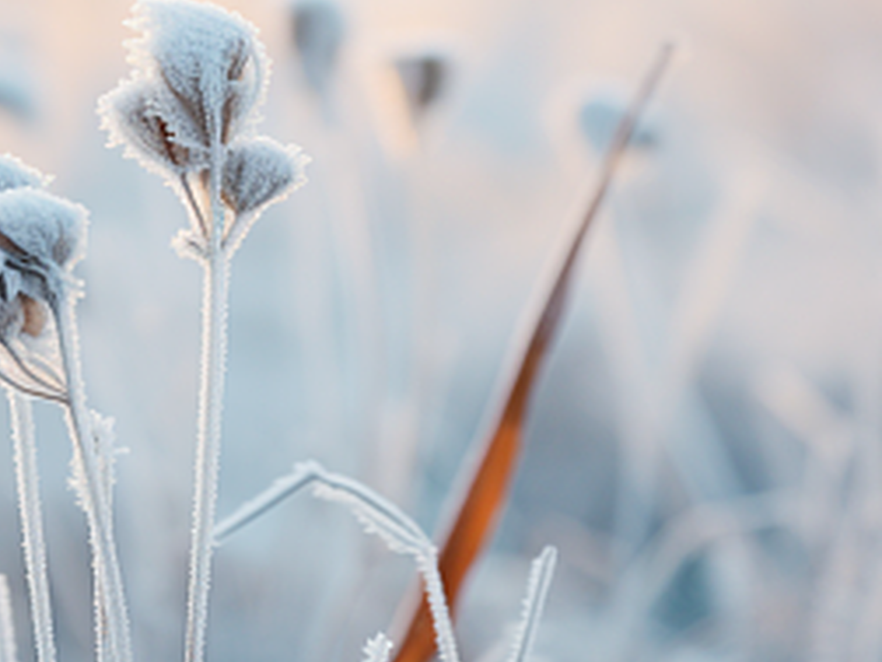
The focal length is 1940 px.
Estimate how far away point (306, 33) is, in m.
0.320
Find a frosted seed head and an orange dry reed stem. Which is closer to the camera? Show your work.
Frosted seed head: pixel (8, 281), depth ≈ 19.3 cm
Orange dry reed stem: pixel (463, 530), depth ≈ 28.2 cm
Compare the depths: 19.3 < 28.2
Closer: frosted seed head
